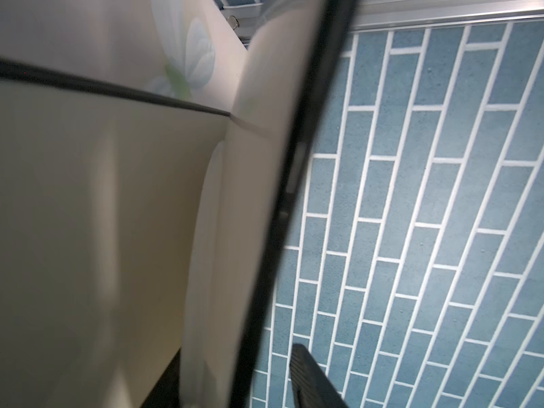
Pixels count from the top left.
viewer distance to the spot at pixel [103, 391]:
8.1 centimetres.
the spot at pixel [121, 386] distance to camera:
9.1 centimetres.
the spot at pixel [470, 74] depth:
33.9 centimetres.
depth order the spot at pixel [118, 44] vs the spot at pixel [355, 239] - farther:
The spot at pixel [355, 239].
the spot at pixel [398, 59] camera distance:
34.2 centimetres.
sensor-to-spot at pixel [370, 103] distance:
35.7 centimetres.
